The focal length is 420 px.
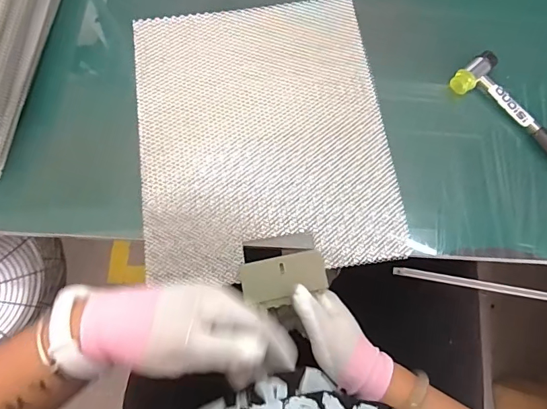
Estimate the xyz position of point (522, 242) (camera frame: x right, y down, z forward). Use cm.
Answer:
(49.0, 7.5, 80.2)

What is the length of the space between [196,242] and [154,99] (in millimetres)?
173

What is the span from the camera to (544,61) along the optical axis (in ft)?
2.546

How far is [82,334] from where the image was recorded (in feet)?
1.033

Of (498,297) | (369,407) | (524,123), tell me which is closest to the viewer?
(369,407)

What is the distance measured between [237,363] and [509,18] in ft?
3.025

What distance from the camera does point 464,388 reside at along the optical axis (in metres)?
0.586

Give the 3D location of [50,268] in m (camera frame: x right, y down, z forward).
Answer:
(-0.518, 0.147, 1.030)

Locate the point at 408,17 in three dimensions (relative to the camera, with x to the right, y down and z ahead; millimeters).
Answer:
(372, -518, 1102)

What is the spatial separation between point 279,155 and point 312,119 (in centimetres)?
5.7

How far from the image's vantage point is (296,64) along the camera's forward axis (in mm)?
497

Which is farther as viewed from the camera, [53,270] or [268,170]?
[53,270]

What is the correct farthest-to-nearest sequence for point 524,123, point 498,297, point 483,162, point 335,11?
point 498,297, point 483,162, point 335,11, point 524,123

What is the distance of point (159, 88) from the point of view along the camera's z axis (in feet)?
1.603

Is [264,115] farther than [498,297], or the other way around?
[498,297]

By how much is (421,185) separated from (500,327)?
17.35 inches

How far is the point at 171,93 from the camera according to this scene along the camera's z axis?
0.488 m

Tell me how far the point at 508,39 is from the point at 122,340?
94.9 centimetres

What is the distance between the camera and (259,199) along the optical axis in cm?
46.4

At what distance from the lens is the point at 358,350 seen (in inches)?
16.38

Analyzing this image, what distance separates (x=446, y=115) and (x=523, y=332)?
59.2 cm

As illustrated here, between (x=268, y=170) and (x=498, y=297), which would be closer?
(x=268, y=170)

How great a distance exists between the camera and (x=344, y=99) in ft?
1.580
